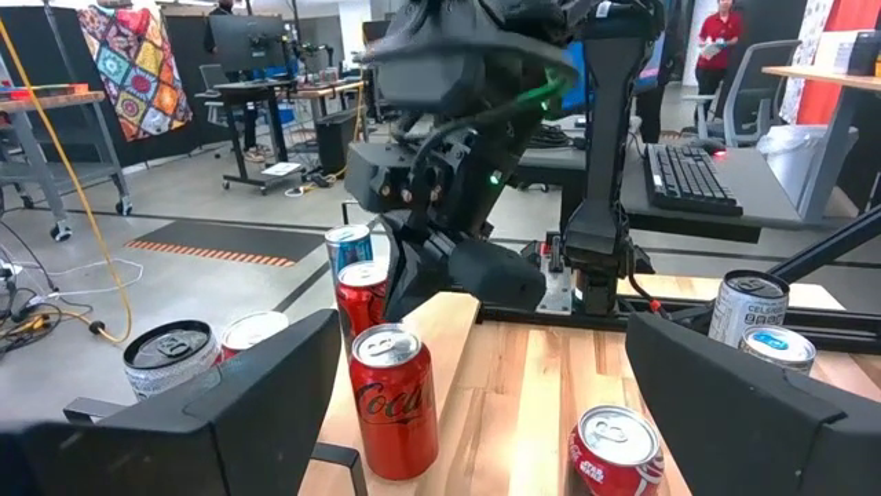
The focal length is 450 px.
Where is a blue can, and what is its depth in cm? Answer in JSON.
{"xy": [347, 239], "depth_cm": 51.4}
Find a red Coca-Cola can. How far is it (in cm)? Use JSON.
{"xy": [616, 455], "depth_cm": 29.8}
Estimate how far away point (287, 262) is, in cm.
285.2
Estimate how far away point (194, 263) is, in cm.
288.7
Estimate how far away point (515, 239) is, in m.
3.09
